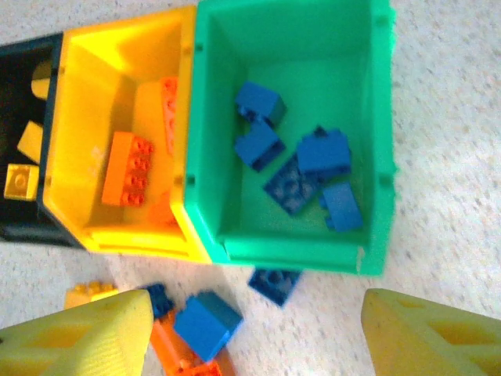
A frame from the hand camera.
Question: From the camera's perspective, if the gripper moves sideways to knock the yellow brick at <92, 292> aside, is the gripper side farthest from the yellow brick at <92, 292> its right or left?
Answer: Right

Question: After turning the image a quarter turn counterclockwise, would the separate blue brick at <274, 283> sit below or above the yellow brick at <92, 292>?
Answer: Above

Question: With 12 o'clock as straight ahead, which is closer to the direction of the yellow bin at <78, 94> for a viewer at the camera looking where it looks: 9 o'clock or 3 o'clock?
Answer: 9 o'clock

